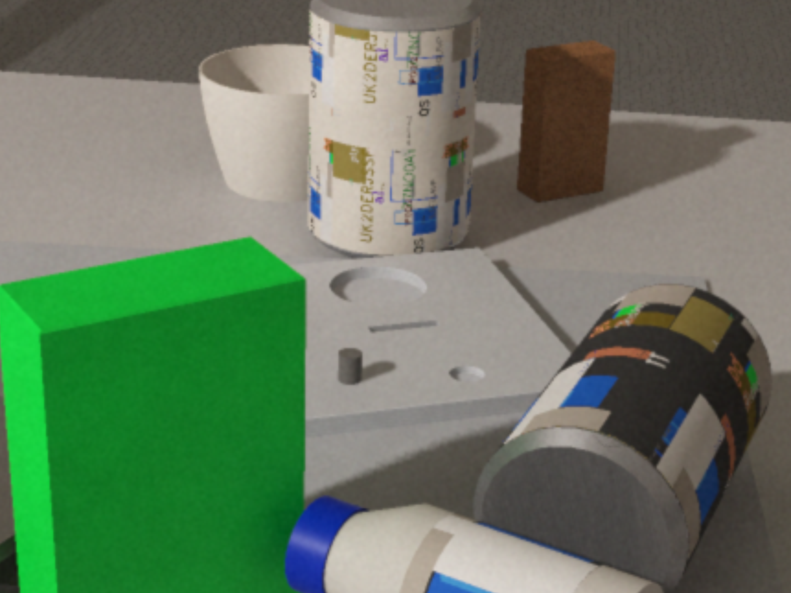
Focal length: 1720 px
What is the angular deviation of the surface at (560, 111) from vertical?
0 degrees.
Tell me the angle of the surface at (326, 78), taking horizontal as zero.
90 degrees.
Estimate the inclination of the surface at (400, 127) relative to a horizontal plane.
90 degrees.
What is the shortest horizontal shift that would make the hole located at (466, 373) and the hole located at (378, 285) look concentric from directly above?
8.6 cm.
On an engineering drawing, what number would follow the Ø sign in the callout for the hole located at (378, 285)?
4.1 cm.
